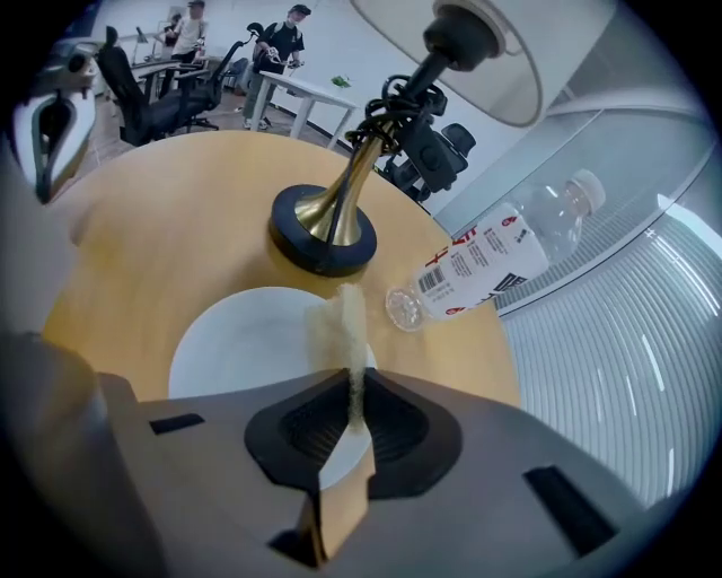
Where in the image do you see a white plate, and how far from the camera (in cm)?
[231,346], 9.8 cm

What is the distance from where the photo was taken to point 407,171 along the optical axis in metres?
1.444

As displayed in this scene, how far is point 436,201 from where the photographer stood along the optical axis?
2.381m

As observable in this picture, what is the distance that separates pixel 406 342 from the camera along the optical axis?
0.199 meters

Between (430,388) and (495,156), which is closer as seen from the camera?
(430,388)

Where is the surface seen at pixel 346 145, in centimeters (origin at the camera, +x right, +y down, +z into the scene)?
(-21.0, -216.6, 216.6)

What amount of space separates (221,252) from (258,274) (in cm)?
4.2

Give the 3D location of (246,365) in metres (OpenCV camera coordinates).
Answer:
(-0.080, 0.055, 0.100)

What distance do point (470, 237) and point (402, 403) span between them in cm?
12.8

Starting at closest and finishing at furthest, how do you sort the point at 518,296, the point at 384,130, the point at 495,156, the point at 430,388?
the point at 430,388 < the point at 384,130 < the point at 518,296 < the point at 495,156

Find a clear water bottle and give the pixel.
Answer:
(501,254)

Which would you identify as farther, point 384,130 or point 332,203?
point 332,203

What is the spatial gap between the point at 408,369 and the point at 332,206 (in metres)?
0.197

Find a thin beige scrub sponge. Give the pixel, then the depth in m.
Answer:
(348, 321), 0.117 m

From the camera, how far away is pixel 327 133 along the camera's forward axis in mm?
2141

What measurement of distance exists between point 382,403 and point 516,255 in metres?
0.129

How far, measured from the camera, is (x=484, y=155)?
1714mm

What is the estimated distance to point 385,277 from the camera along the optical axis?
23.3 cm

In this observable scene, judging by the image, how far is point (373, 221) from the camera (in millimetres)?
285

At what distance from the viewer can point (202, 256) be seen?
0.117 meters
